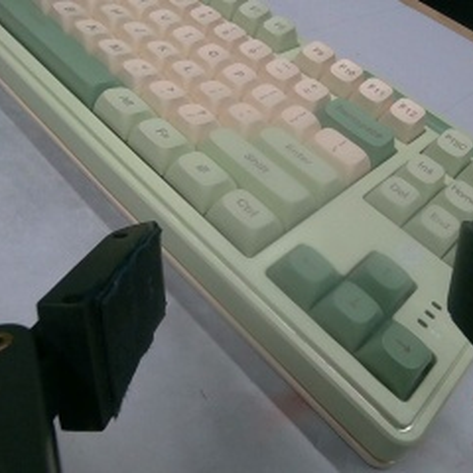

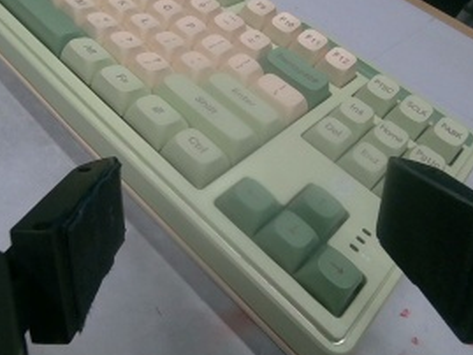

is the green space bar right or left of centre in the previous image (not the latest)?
left
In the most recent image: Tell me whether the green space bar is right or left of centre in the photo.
left
